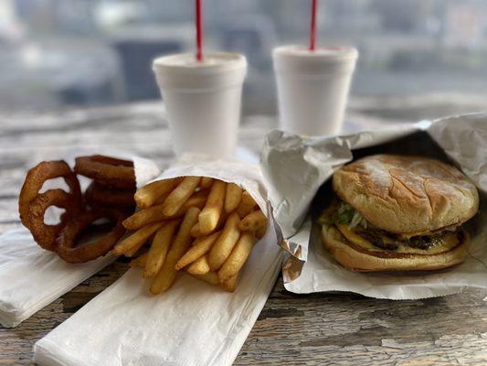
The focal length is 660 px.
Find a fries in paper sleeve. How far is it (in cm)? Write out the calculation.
Pixel: (193, 231)
Edge pixels: (118, 242), (266, 222)
Size in the image = √((266 − 118)² + (242 − 222)²) = 149 px
True size ≈ 11.4 cm
Depth = focal length × true size ÷ size in the image = 660 × 11.4 ÷ 149 = 50.5 cm
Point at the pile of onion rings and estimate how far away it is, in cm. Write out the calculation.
Pixel: (79, 205)
Edge pixels: (26, 227), (134, 180)
Size in the image = √((134 − 26)² + (227 − 180)²) = 118 px
True size ≈ 9.8 cm
Depth = focal length × true size ÷ size in the image = 660 × 9.8 ÷ 118 = 54.8 cm
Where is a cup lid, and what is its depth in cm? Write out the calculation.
Pixel: (200, 66)
Edge pixels: (153, 64), (246, 61)
Size in the image = √((246 − 153)² + (64 − 61)²) = 93 px
True size ≈ 8.9 cm
Depth = focal length × true size ÷ size in the image = 660 × 8.9 ÷ 93 = 63.2 cm
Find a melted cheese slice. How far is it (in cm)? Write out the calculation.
Pixel: (401, 248)
Edge pixels: (340, 231), (456, 245)
Size in the image = √((456 − 340)² + (245 − 231)²) = 117 px
True size ≈ 9.0 cm
Depth = focal length × true size ÷ size in the image = 660 × 9.0 ÷ 117 = 50.8 cm
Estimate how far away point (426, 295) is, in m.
0.488
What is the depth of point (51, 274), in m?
0.512
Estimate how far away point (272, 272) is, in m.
0.520
